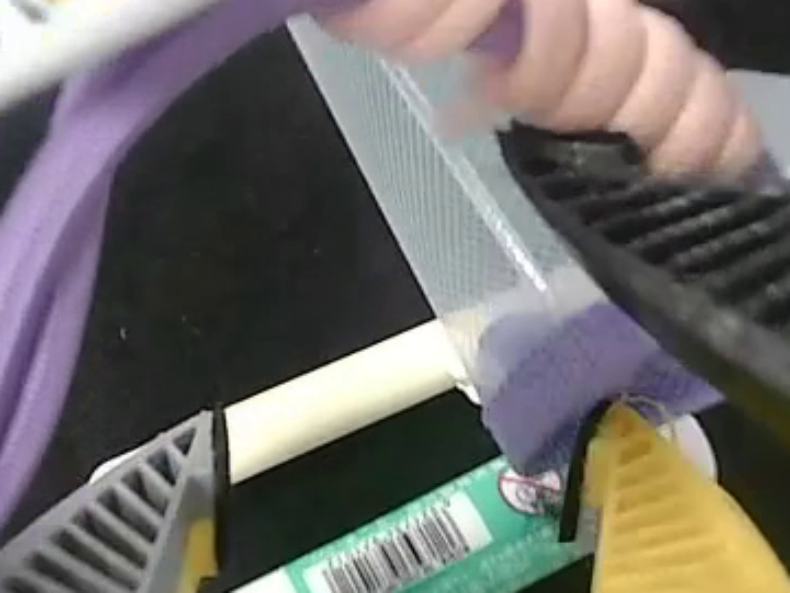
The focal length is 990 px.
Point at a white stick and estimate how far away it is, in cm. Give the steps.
Position in the image: (330, 394)
Opposite edges: (322, 367), (350, 433)
Apparent span = √((350 − 322)² + (433 − 367)²) = 72 px
Physical span ≈ 1.4 cm
Distance = focal length × physical span ÷ apparent span = 990 × 1.4 ÷ 72 = 19.2 cm
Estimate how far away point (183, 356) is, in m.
0.205
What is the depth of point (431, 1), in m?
0.105
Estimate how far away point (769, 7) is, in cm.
11.4
